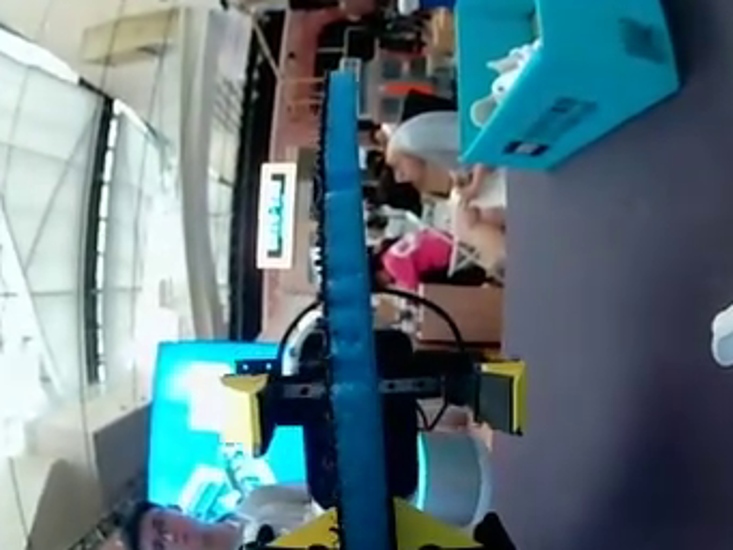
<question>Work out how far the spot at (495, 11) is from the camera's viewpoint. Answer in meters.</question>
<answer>0.669</answer>
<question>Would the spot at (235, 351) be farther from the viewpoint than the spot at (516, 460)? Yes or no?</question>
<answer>yes</answer>
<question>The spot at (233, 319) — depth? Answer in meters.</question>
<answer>6.783</answer>
